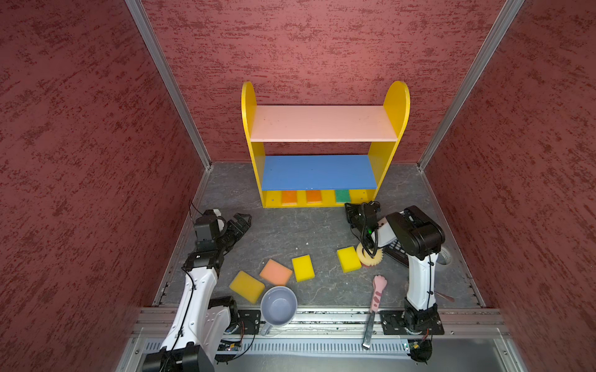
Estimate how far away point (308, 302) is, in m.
0.80
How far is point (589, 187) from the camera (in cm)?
53.7
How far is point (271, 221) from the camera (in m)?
1.01
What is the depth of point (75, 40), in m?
0.55
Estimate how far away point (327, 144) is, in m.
1.17
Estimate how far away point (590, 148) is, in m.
0.54
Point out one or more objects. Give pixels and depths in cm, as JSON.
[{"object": "salmon orange sponge", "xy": [274, 273], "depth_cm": 84.2}, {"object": "large yellow sponge", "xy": [244, 284], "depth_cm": 82.3}, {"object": "small red stick tool", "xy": [451, 298], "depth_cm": 81.1}, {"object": "pink handled knife", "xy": [379, 282], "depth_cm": 82.0}, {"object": "grey blue mug", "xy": [278, 306], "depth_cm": 78.3}, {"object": "yellow shelf unit pink blue", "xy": [285, 182], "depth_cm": 91.9}]
